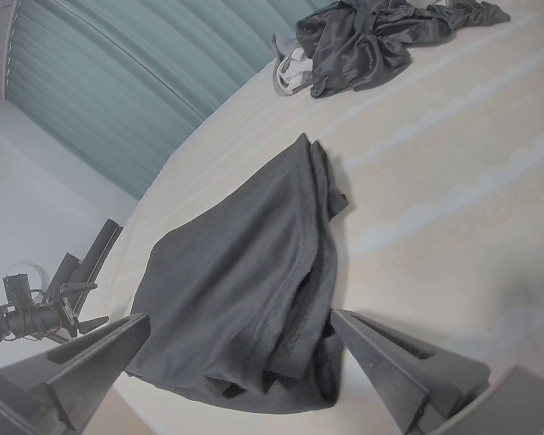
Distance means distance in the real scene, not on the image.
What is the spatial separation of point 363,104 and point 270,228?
18.4 centimetres

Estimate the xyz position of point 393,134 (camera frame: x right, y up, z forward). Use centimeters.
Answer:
(10.9, 7.1, 15.8)

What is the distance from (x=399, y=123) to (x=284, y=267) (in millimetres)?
162

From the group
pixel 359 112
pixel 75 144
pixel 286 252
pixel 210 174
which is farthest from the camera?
pixel 75 144

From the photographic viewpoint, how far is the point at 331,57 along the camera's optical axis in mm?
234

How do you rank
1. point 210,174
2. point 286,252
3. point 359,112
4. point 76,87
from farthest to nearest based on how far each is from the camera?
point 76,87
point 210,174
point 359,112
point 286,252

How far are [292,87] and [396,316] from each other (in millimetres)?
415

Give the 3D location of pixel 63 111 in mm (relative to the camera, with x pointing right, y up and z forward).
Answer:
(-2158, 1177, 1229)

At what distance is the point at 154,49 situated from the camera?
1066 mm

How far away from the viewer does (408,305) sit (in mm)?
89

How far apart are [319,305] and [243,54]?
1.634 m

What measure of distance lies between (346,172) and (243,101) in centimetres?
69.9

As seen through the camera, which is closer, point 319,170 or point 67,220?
point 319,170

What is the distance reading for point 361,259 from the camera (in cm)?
12.1

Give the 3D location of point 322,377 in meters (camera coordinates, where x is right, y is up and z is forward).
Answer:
(0.030, -0.083, 0.088)

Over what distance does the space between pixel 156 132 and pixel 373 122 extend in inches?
77.60

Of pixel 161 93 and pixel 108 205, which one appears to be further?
pixel 108 205

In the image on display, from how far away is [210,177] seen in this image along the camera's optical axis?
16.17 inches

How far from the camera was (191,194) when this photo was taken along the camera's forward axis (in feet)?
1.414

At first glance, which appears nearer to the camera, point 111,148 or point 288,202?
point 288,202

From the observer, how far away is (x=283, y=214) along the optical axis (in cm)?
16.5

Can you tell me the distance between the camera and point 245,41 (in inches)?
43.71

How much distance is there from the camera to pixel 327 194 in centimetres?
15.2
